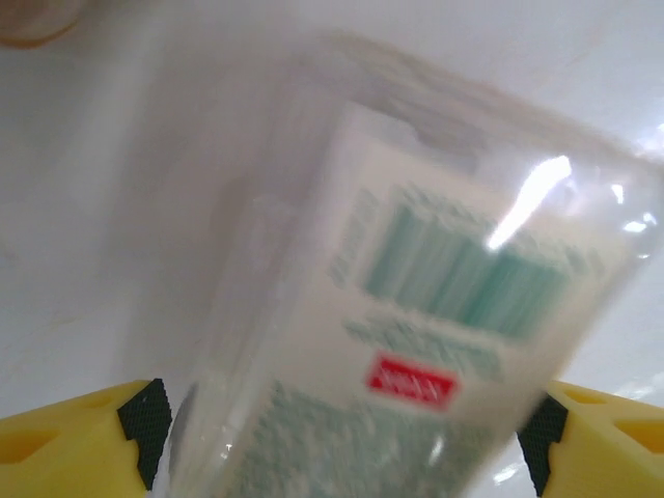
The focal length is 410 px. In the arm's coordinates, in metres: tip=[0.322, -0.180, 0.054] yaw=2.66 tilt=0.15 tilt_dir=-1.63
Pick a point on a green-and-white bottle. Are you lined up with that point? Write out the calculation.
Green-and-white bottle: at (415, 342)
Going straight down, the gripper lands at: (339, 400)
Gap right in the picture ≈ 0.014 m
Gap up in the picture ≈ 0.024 m
Picture right, in the arm's axes = (cos(yaw), sin(yaw)) = (cos(2.66), sin(2.66)) = (-0.886, 0.463)
Picture up, in the arm's axes = (-sin(yaw), cos(yaw)) = (-0.463, -0.886)
Move = gap right × picture right + gap up × picture up = 0.014 × (-0.886, 0.463) + 0.024 × (-0.463, -0.886) = (-0.024, -0.015) m
Goal = tip + move = (0.322, -0.180) + (-0.024, -0.015) = (0.298, -0.195) m
Distance to move = √((-0.024)² + (-0.015)²) = 0.028 m
Lined up (within 0.02 m)? 0.028 ≥ 0.02, so no
